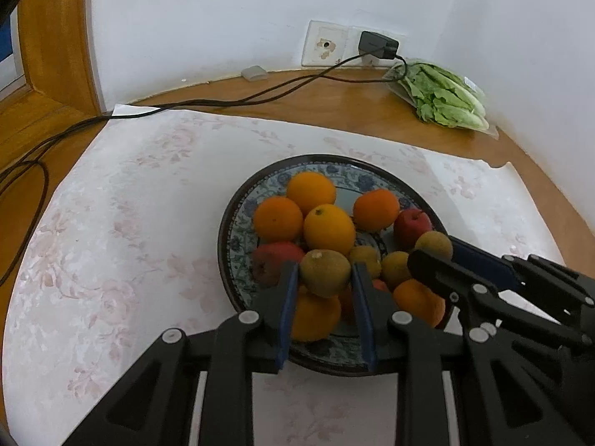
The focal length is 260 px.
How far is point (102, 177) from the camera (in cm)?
17.0
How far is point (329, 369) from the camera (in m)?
0.114
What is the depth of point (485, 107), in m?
0.528
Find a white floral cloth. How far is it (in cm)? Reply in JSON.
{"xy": [119, 265], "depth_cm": 13.2}
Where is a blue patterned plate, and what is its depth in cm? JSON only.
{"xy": [337, 355], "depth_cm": 12.7}
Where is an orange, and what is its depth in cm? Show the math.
Position in the image: (279, 218)
Opposite edges: (253, 219), (302, 219)
Size in pixels = 302 - 253 = 49 px
Actual size: about 3.0 cm
Distance = focal length * actual size / size in pixels = 260 * 3.0 / 49 = 15.9 cm
